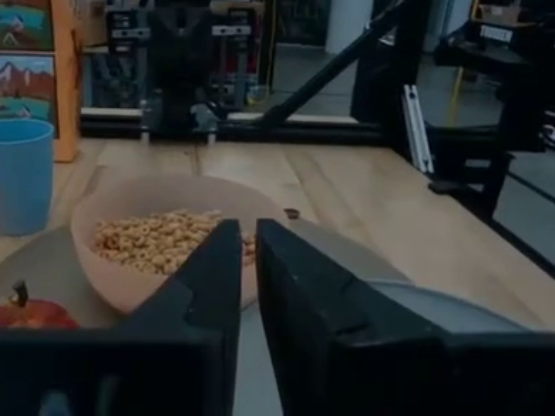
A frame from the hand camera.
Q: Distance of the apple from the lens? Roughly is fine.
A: 23 centimeters.
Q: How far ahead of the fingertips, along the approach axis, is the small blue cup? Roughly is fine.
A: 30 centimeters.
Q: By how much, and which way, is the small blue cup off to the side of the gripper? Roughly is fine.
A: Left: 19 centimeters.
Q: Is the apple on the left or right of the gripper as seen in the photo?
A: Left.
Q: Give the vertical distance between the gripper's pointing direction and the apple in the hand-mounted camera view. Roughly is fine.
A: Down: 10 centimeters.
